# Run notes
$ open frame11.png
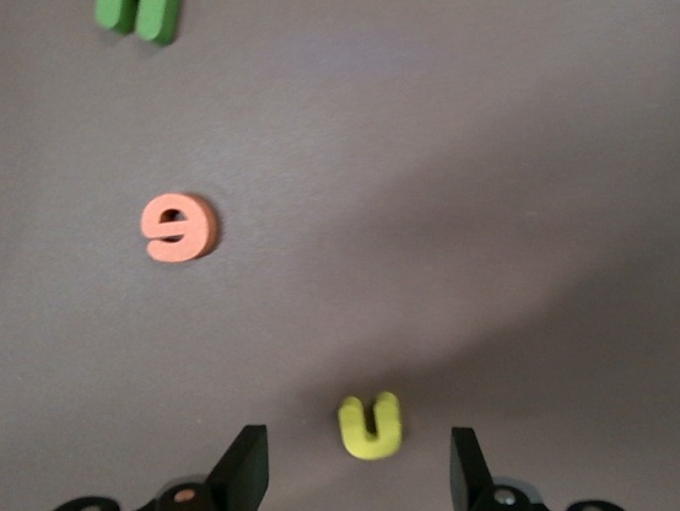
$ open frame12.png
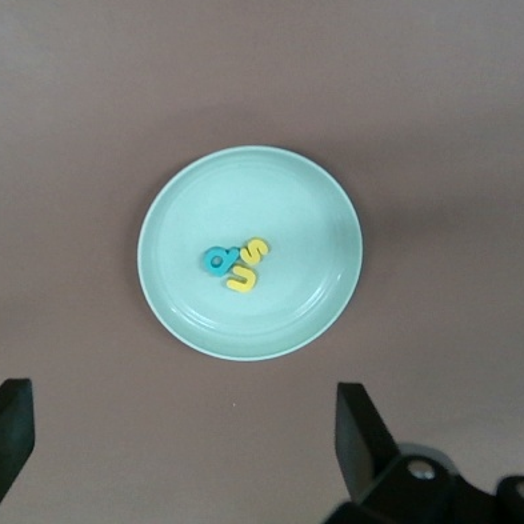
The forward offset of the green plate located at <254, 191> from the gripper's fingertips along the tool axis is 30.3 cm.
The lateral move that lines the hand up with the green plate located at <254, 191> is 4.1 cm right.
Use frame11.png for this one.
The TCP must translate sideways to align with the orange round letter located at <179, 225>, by 7.0 cm left.
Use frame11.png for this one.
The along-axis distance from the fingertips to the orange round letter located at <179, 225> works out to 2.5 cm.
